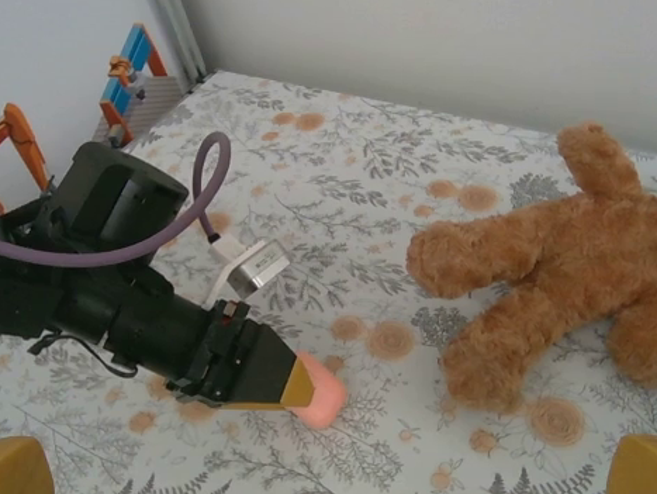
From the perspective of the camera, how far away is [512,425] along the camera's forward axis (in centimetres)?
41.6

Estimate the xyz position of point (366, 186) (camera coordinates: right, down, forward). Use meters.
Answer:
(0.043, -0.068, 0.633)

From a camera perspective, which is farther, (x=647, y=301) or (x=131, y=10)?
(x=131, y=10)

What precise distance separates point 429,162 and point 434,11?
18.2 centimetres

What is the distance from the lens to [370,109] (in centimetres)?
73.3

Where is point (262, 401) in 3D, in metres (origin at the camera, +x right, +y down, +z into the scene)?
(-0.046, 0.109, 0.385)

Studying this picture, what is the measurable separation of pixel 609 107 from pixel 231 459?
1.765ft

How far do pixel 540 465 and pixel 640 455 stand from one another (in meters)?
0.348

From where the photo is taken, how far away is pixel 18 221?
1.116ft

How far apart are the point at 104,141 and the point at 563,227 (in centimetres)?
68.5

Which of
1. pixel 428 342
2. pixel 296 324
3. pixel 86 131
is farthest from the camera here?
pixel 86 131

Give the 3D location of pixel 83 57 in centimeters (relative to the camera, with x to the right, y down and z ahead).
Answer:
(-34.3, -26.6, 77.8)

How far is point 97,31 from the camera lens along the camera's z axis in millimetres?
785

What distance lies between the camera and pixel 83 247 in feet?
1.109

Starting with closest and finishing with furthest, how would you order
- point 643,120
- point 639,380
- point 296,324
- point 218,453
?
point 639,380 < point 218,453 < point 296,324 < point 643,120

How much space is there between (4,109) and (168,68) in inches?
10.71

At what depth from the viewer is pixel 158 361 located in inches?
14.05

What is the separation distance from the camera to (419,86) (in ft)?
2.449

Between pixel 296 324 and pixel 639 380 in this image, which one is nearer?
pixel 639 380

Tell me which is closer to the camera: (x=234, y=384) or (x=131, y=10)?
(x=234, y=384)

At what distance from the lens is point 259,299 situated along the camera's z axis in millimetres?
550

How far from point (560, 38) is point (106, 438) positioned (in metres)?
0.602

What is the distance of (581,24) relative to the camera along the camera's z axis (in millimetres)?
575
